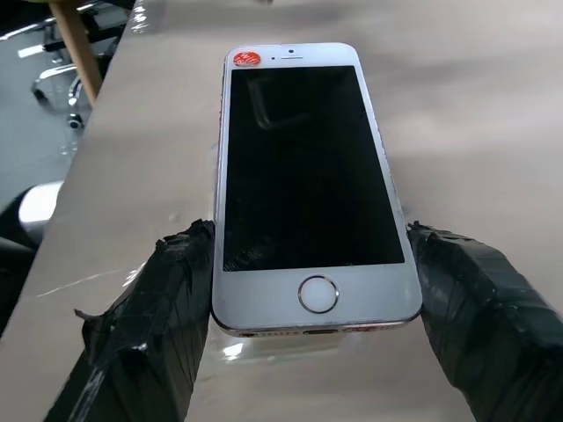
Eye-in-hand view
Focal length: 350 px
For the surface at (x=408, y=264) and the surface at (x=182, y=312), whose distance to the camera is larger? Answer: the surface at (x=408, y=264)
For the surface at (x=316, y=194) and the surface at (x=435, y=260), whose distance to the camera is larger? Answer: the surface at (x=316, y=194)
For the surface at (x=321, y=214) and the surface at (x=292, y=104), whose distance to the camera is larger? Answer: the surface at (x=292, y=104)
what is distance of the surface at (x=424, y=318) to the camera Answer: 3.4 inches
